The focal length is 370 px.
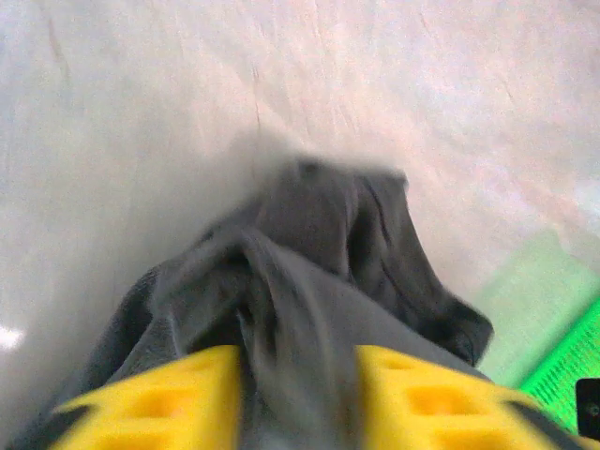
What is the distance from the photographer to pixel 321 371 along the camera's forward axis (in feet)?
0.28

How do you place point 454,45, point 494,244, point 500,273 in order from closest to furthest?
point 454,45
point 494,244
point 500,273

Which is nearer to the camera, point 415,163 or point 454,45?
point 454,45

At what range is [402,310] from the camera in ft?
0.70

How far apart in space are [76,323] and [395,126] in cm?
14.2

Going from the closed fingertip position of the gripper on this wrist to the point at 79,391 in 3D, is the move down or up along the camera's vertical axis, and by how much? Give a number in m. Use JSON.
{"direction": "down", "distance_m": 0.022}

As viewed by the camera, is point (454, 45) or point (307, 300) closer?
point (307, 300)

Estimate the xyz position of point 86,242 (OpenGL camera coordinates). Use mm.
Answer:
(-64, -5, -112)

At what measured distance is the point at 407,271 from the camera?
0.20m

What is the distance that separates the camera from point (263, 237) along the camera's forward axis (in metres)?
0.12

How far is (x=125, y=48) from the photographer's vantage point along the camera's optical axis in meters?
0.09

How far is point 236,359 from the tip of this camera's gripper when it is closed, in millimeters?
16

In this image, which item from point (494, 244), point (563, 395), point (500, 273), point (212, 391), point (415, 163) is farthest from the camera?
point (563, 395)

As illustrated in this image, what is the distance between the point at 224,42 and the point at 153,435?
9.9 centimetres

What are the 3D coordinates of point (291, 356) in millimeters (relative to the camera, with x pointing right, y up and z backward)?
(-1, -32, -89)

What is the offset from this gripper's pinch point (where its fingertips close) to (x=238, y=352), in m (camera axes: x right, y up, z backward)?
(-0.016, 0.002, -0.005)

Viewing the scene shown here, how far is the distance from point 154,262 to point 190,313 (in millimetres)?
33

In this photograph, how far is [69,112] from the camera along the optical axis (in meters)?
0.09

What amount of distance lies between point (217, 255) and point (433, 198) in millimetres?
129

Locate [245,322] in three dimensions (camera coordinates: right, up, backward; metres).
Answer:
(-0.013, -0.025, -0.097)

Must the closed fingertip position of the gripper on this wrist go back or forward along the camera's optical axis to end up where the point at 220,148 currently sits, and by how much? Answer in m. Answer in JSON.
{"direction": "forward", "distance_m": 0.027}

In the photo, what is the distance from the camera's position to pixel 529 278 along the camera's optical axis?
0.32m

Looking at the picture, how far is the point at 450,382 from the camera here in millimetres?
70

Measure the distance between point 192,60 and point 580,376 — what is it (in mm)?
566

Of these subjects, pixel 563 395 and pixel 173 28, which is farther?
pixel 563 395

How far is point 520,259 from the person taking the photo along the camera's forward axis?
29.2 centimetres

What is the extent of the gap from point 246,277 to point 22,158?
0.07 metres
